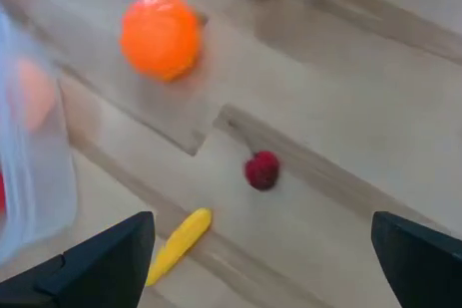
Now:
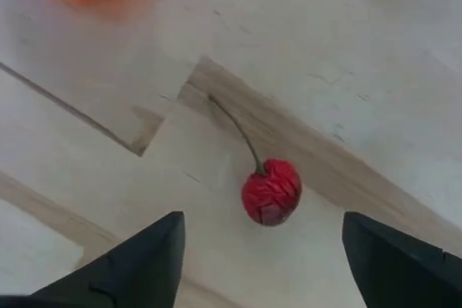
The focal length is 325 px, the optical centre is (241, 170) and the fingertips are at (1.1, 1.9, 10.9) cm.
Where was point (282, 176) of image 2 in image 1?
[264, 159]
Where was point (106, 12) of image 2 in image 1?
[180, 85]
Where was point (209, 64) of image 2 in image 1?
[229, 106]
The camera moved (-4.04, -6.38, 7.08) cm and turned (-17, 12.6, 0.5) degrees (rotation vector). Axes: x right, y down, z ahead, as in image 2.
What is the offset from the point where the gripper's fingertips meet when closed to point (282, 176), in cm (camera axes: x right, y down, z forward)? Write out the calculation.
In image 1: (264, 159)
Lens distortion: small
With the camera's turn undone = (264, 159) rotated by (17, -12.6, -0.5) degrees = (190, 58)
Shift in y = 58 - 176 = -118 px
Pixels from centre = 58 - 170 = -112 px
Depth = (focal length * move down - pixels from centre * move ahead) / shift = (325 * (-6.38) - (-112) * 7.08) / (-118) = (-2073.5 - (-792.96)) / (-118) = -1280.54 / (-118) = 10.9 cm
Right of the camera = (x - centre x) * depth / focal length = (282 - 241) * 10.9 / 325 = 1.4 cm
Down from the camera = (y - centre y) * depth / focal length = (176 - 170) * 10.9 / 325 = 0.2 cm
From the fingertips = (right, down, depth) - fingertips = (1.4, 0.2, 10.9) - (1.1, 1.9, 10.9) = (0.3, -1.7, 0.0) cm
Between the fingers? maybe
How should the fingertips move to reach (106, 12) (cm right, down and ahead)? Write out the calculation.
In image 1: (180, 85)
Lens distortion: small
With the camera's turn undone = (180, 85) rotated by (17, -12.6, -0.5) degrees = (84, -42)
Shift in y = -42 - 12 = -54 px
Pixels from centre = -42 - 170 = -212 px
Depth = (focal length * move down - pixels from centre * move ahead) / shift = (325 * (-6.38) - (-212) * 7.08) / (-54) = (-2073.5 - (-1500.96)) / (-54) = -572.54 / (-54) = 10.6 cm
Right of the camera = (x - centre x) * depth / focal length = (106 - 241) * 10.6 / 325 = -4.4 cm
Down from the camera = (y - centre y) * depth / focal length = (12 - 170) * 10.6 / 325 = -5.2 cm
From the fingertips = (right, down, depth) - fingertips = (-4.4, -5.2, 10.6) - (1.1, 1.9, 10.9) = (-5.5, -7.1, -0.3) cm
Between the fingers? no
